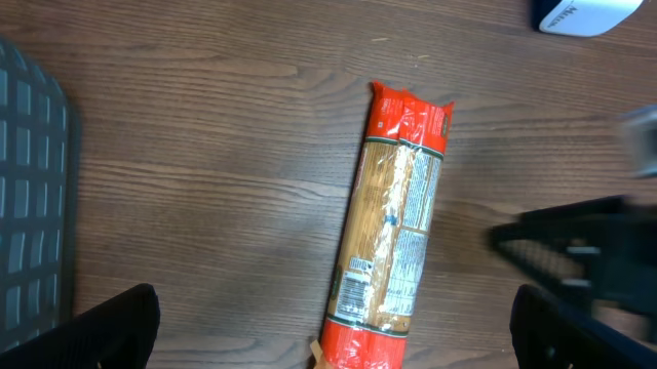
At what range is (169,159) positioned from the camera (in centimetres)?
33.5

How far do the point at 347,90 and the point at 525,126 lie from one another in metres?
0.212

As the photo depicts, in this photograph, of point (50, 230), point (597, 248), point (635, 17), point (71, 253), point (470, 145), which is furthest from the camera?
point (635, 17)

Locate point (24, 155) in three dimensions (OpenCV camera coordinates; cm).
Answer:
(-21.8, -2.2, 23.4)

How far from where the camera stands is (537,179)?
0.382m

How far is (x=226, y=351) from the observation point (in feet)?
1.075

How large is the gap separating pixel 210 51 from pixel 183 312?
0.267 meters

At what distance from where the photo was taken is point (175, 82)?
13.46 inches

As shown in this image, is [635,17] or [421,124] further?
[635,17]

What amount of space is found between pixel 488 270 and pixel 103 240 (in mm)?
400

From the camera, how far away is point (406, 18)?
0.379m

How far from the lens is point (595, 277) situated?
7.46 inches

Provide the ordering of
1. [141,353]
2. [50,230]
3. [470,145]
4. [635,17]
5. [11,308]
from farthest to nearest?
[635,17] > [470,145] > [50,230] > [11,308] > [141,353]

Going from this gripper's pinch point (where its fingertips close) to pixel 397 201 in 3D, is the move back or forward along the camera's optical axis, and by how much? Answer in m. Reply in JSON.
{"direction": "forward", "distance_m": 0.227}

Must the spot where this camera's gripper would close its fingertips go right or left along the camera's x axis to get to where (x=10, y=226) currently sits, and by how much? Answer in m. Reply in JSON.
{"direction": "left", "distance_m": 0.214}

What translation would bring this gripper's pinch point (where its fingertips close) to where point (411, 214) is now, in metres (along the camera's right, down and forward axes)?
(0.078, -0.006, 0.227)

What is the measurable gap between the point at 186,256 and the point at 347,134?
8.13 inches

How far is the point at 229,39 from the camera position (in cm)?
35.2

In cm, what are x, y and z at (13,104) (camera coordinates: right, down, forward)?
(-21.3, -5.5, 22.2)

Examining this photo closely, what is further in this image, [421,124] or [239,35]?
[239,35]

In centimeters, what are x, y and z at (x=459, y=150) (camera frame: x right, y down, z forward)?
(14.4, -4.0, 37.3)

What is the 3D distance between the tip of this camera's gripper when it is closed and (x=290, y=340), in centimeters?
27.3

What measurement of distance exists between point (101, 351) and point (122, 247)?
0.991 ft

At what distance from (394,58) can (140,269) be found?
0.345 metres

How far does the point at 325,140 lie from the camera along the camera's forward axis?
35.6 cm

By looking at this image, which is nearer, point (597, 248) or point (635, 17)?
point (597, 248)

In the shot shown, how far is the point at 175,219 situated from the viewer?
1.086ft
